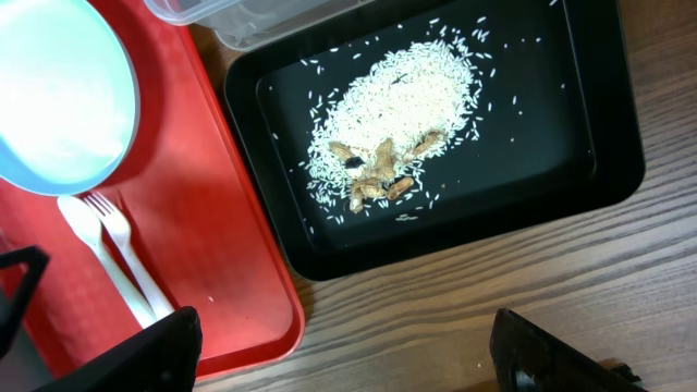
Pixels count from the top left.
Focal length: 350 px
Q: I'm aiming for the shallow black rectangular tray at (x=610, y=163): left or right from here?
A: right
Q: How far must the jaws travel forward to reach the level of the shallow black rectangular tray? I need it in cm.
A: 18.3 centimeters
